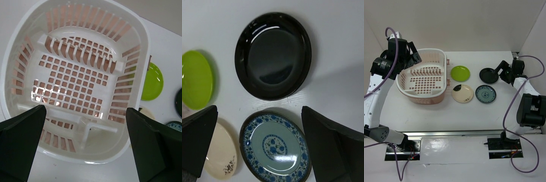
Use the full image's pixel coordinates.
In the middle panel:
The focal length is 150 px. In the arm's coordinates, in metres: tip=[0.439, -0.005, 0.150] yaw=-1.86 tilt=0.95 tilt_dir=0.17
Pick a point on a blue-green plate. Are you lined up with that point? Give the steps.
Blue-green plate: pixel (274, 148)
Spot straight below the gripper: (300, 97)
Offset right in the image ~ -0.048 m
Offset up in the image ~ -0.100 m
Image right, in the arm's axes = (cos(yaw), sin(yaw)) = (cos(-1.86), sin(-1.86)) = (-0.285, -0.958)
Image up, in the arm's axes = (-sin(yaw), cos(yaw)) = (0.958, -0.285)
Move = offset right * image right + offset up * image up = -0.048 * (-0.285, -0.958) + (-0.100) * (0.958, -0.285) = (-0.082, 0.074) m
Target = tip + move = (0.439, -0.005) + (-0.082, 0.074) = (0.357, 0.069) m
Length of the move = sqrt((-0.082)**2 + 0.074**2) = 0.110 m
Lined up (within 0.02 m)? 0.110 >= 0.02, so no
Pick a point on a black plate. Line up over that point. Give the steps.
Black plate: pixel (272, 55)
Spot straight below the gripper: (300, 97)
Offset right in the image ~ -0.048 m
Offset up in the image ~ 0.074 m
Image right, in the arm's axes = (cos(yaw), sin(yaw)) = (cos(-1.86), sin(-1.86)) = (-0.285, -0.958)
Image up, in the arm's axes = (-sin(yaw), cos(yaw)) = (0.958, -0.285)
Move = offset right * image right + offset up * image up = -0.048 * (-0.285, -0.958) + 0.074 * (0.958, -0.285) = (0.085, 0.025) m
Target = tip + move = (0.439, -0.005) + (0.085, 0.025) = (0.524, 0.020) m
Length of the move = sqrt(0.085**2 + 0.025**2) = 0.089 m
Lined up already (within 0.02 m)? 0.089 >= 0.02, so no
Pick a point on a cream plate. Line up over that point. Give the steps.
Cream plate: pixel (220, 155)
Spot straight below the gripper: (300, 97)
Offset right in the image ~ -0.202 m
Offset up in the image ~ -0.156 m
Image right, in the arm's axes = (cos(yaw), sin(yaw)) = (cos(-1.86), sin(-1.86)) = (-0.285, -0.958)
Image up, in the arm's axes = (-sin(yaw), cos(yaw)) = (0.958, -0.285)
Move = offset right * image right + offset up * image up = -0.202 * (-0.285, -0.958) + (-0.156) * (0.958, -0.285) = (-0.092, 0.238) m
Target = tip + move = (0.439, -0.005) + (-0.092, 0.238) = (0.347, 0.233) m
Length of the move = sqrt((-0.092)**2 + 0.238**2) = 0.255 m
Lined up already (within 0.02 m)? 0.255 >= 0.02, so no
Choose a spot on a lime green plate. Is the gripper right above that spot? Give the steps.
Lime green plate: pixel (194, 79)
Spot straight below the gripper: (300, 97)
Offset right in the image ~ -0.282 m
Offset up in the image ~ 0.033 m
Image right, in the arm's axes = (cos(yaw), sin(yaw)) = (cos(-1.86), sin(-1.86)) = (-0.285, -0.958)
Image up, in the arm's axes = (-sin(yaw), cos(yaw)) = (0.958, -0.285)
Move = offset right * image right + offset up * image up = -0.282 * (-0.285, -0.958) + 0.033 * (0.958, -0.285) = (0.112, 0.261) m
Target = tip + move = (0.439, -0.005) + (0.112, 0.261) = (0.551, 0.256) m
Length of the move = sqrt(0.112**2 + 0.261**2) = 0.284 m
Lined up (within 0.02 m)? 0.284 >= 0.02, so no
